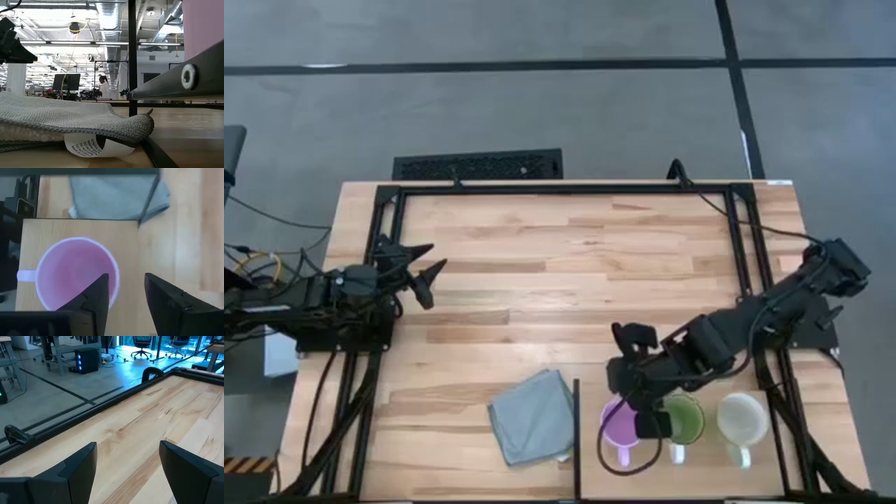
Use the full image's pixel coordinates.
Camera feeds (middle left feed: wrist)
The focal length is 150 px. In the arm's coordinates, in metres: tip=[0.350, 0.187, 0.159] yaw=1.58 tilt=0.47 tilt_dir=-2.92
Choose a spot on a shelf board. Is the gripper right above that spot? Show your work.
Shelf board: pixel (55, 233)
Where the gripper would land: (128, 271)
Gap right in the picture ≈ -0.118 m
Gap up in the picture ≈ 0.063 m
Picture right, in the arm's axes = (cos(yaw), sin(yaw)) = (cos(1.58), sin(1.58)) = (-0.009, 1.000)
Picture up, in the arm's axes = (-sin(yaw), cos(yaw)) = (-1.000, -0.009)
Move = gap right × picture right + gap up × picture up = -0.118 × (-0.009, 1.000) + 0.063 × (-1.000, -0.009) = (-0.062, -0.119) m
Goal = tip + move = (0.350, 0.187) + (-0.062, -0.119) = (0.288, 0.068) m
Length of the move = √((-0.062)² + (-0.119)²) = 0.134 m
Lined up (within 0.02 m)? 0.134 ≥ 0.02, so no
